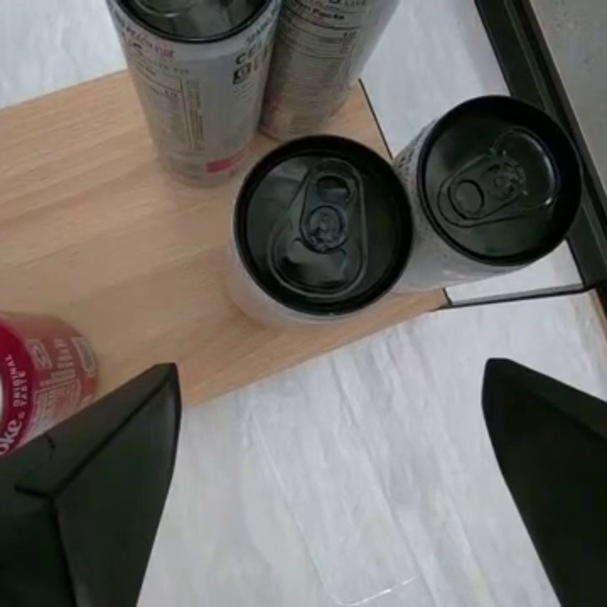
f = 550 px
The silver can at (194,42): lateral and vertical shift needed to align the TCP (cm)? 3.7 centimetres to the left and 7.2 centimetres up, then it's aligned.
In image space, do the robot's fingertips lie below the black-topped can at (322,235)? Yes.
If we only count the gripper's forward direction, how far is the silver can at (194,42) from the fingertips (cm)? 9.0 centimetres along the approach axis.
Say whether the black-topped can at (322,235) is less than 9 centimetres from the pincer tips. Yes
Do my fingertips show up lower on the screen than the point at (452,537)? No.
